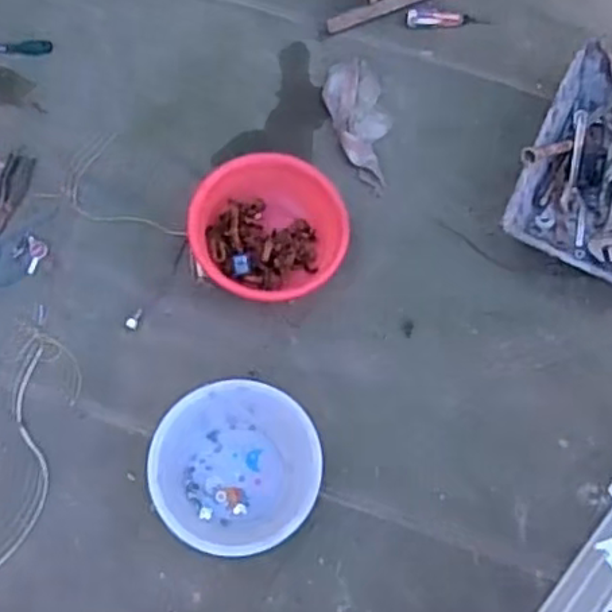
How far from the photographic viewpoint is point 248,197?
4.382ft

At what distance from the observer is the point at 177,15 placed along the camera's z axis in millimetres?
1456

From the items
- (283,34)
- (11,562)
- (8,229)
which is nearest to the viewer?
(11,562)

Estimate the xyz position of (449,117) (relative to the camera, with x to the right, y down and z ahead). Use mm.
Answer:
(264, -346, 1465)

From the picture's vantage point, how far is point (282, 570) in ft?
3.95

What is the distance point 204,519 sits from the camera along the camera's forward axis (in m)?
1.22

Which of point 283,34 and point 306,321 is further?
point 283,34

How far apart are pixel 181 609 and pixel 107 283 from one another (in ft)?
1.72

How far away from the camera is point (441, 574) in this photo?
3.862 feet

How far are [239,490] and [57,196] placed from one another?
1.916ft

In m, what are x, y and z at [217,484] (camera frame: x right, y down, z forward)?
(-0.136, 0.274, 1.238)

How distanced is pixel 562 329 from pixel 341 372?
404mm

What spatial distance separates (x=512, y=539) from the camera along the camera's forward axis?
1.18 m

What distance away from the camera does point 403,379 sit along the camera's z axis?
4.208 feet

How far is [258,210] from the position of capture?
1.35 meters

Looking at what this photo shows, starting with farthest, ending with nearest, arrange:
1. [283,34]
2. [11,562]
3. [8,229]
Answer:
[283,34] > [8,229] > [11,562]

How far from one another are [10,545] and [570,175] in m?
1.10

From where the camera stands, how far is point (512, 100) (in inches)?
59.44

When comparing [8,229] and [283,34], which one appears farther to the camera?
[283,34]

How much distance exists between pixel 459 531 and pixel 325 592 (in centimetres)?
21.5

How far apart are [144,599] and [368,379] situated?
1.533 ft

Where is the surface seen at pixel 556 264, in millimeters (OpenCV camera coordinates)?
(430, -71, 1380)

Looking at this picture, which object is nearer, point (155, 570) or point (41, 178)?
point (155, 570)
